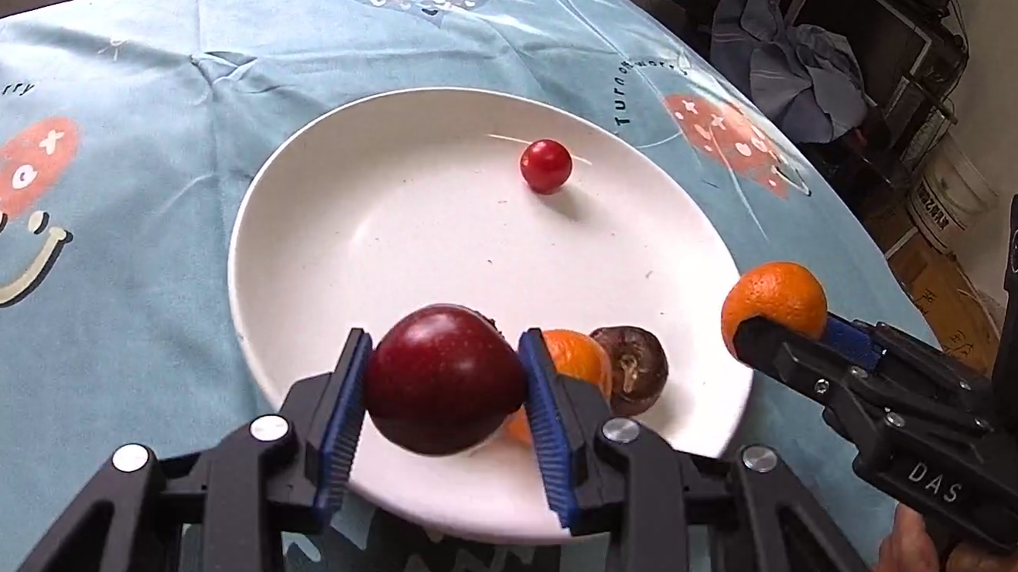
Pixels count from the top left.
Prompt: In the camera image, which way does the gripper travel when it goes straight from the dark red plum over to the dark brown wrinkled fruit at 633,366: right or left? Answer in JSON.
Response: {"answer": "right"}

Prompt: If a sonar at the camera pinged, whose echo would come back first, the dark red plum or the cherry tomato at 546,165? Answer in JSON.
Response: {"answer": "the dark red plum"}

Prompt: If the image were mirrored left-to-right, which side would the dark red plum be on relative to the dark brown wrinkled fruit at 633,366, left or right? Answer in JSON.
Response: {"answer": "right"}

